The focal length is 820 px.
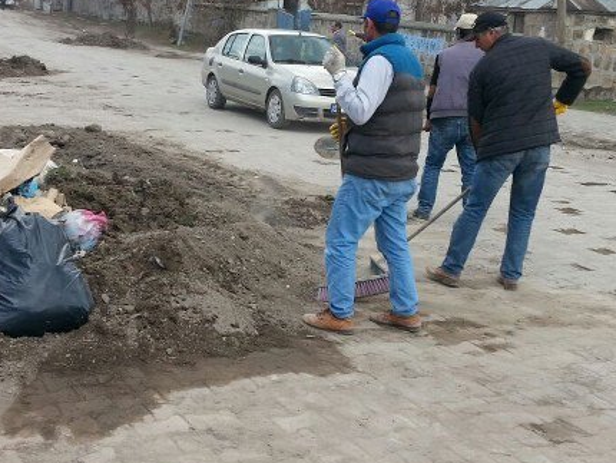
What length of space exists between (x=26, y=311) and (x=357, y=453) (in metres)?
1.78

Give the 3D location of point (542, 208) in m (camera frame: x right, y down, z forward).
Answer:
(2.37, -0.24, 8.26)

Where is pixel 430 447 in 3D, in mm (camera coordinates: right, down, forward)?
(505, 884, 3446)

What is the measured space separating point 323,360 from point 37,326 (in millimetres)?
1431

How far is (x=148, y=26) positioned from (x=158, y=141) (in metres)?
36.5

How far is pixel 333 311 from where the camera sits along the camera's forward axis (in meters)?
4.63

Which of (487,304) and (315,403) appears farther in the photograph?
(487,304)

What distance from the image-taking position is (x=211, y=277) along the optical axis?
484cm

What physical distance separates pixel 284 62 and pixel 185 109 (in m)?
2.29

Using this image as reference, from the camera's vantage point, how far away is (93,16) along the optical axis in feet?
195

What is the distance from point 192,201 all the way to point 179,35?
3070 centimetres

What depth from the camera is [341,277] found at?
181 inches

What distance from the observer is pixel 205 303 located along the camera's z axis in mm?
4585

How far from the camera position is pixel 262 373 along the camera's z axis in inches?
160

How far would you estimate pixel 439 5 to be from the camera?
29.5m

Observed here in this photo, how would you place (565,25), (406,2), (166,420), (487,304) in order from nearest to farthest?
1. (166,420)
2. (487,304)
3. (565,25)
4. (406,2)

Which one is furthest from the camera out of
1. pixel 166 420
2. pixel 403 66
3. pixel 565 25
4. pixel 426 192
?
pixel 565 25

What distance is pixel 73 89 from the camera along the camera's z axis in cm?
1644

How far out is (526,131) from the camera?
535 cm

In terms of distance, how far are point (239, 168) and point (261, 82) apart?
4.39m

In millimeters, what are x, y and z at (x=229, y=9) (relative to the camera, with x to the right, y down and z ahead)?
(-3393, -9630, 34751)

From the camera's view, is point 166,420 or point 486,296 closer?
point 166,420

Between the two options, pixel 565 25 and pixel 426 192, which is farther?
pixel 565 25
